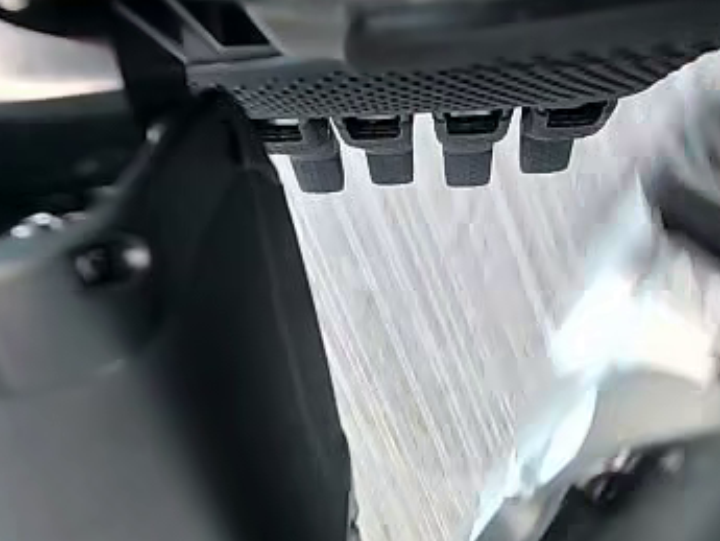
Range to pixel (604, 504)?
9.5 cm.
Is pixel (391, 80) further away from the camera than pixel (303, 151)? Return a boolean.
False
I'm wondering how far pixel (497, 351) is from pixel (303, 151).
64.3 cm.
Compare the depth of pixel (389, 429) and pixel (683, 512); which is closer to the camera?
Pixel (683, 512).
